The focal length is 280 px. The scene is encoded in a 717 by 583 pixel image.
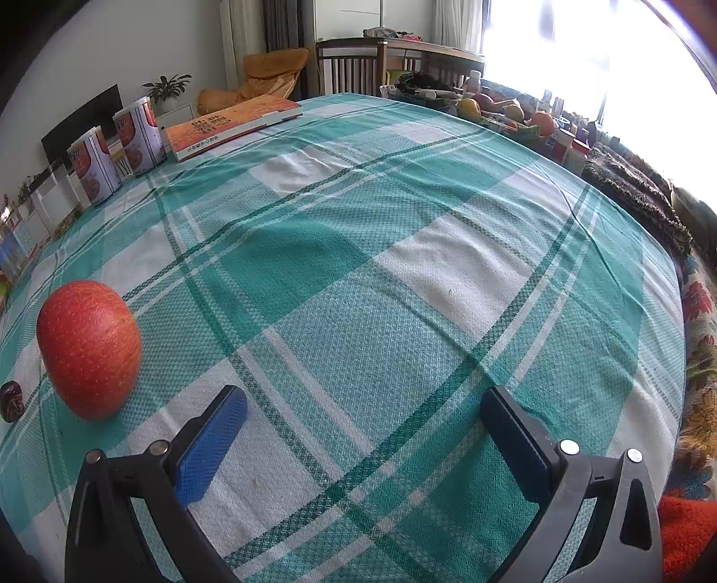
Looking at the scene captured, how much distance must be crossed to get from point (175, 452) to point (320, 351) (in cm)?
7.6

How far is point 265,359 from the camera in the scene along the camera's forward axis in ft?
0.392

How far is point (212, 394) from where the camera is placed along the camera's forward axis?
108 mm

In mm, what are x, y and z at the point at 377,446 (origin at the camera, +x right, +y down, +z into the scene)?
(5, 53, 98)

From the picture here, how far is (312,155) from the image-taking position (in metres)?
0.244

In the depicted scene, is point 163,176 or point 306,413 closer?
point 306,413

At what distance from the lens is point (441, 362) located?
11.8 cm

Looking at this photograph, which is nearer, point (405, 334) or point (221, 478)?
point (221, 478)

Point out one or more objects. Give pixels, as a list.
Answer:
- apple [90,347]

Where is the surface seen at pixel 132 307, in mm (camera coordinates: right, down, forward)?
(-153, -1, 136)

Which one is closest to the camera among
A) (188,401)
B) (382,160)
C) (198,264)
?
(188,401)

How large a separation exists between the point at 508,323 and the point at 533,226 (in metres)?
0.107

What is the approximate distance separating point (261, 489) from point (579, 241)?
270mm

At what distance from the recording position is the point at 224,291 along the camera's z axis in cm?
14.3

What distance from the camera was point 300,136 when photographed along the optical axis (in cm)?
28.4

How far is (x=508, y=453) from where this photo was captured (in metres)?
0.078

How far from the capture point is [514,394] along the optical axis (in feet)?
0.349

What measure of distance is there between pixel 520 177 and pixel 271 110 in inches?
14.03
